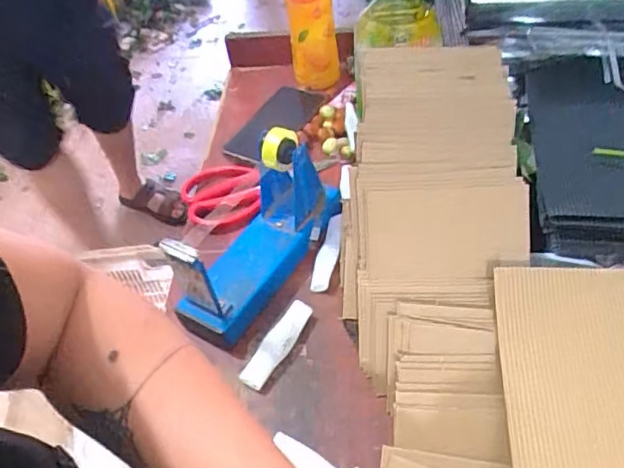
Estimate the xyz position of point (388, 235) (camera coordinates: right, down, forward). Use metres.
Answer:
(0.068, 0.001, 0.494)

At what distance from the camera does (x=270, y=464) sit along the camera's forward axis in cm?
29.6

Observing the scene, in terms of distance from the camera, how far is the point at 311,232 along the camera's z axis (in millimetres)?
577

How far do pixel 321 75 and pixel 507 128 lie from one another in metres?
0.38

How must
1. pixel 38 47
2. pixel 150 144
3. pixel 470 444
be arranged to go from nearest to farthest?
pixel 470 444 < pixel 38 47 < pixel 150 144

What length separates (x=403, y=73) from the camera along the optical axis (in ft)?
1.81

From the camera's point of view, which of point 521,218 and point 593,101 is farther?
point 593,101

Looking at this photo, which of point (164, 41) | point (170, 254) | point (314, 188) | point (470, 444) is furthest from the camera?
point (164, 41)

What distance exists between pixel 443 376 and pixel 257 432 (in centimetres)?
18.4

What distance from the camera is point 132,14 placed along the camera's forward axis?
2537 millimetres

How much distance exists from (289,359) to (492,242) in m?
0.21

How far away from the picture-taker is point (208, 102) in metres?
2.15

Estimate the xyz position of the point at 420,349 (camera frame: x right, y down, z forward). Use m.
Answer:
(0.088, 0.094, 0.448)

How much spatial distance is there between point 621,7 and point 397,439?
450 mm

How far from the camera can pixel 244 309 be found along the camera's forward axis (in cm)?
52.9

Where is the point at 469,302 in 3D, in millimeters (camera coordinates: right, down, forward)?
(132, 58, 462)

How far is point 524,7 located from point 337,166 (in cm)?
26.7

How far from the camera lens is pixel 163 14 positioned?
8.053 feet

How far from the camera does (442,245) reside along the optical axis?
48.0 centimetres

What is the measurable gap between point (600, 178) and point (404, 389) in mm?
256

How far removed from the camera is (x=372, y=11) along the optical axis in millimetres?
618

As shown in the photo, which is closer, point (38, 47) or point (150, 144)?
point (38, 47)

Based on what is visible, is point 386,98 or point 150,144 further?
point 150,144
